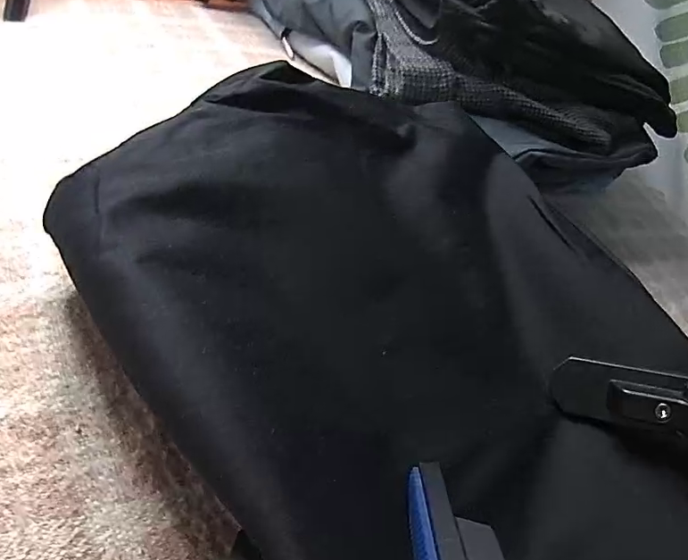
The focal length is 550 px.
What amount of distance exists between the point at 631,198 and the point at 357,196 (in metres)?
0.434

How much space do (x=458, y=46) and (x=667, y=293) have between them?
246 millimetres

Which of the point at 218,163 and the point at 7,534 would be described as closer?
the point at 7,534

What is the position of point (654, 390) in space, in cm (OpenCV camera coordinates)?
(9.2, 3.1, 14.3)

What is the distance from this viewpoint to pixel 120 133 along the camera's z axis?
23.0 cm

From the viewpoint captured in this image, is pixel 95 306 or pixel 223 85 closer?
pixel 95 306

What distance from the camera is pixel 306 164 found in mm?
176

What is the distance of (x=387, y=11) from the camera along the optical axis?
0.976 ft

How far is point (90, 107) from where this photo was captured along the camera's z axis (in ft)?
0.774

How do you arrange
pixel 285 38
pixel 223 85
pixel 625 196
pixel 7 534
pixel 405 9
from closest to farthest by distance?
pixel 7 534
pixel 223 85
pixel 405 9
pixel 285 38
pixel 625 196

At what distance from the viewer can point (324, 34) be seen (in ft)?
1.124

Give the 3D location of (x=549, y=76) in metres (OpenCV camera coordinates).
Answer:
(0.122, -0.125, 0.302)

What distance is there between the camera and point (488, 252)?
0.645 feet

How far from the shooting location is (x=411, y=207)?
0.634 feet

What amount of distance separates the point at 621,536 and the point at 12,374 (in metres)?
0.175

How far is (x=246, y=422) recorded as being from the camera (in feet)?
0.339

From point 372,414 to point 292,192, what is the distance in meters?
0.071

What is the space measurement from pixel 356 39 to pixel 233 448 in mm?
274

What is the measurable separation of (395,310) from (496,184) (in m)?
0.086

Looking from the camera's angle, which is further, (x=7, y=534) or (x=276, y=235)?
(x=276, y=235)

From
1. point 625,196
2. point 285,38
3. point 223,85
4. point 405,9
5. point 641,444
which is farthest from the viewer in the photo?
point 625,196

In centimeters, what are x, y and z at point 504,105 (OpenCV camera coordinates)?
(8.8, -9.8, 28.8)

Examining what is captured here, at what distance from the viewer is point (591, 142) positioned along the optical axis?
31.2 centimetres
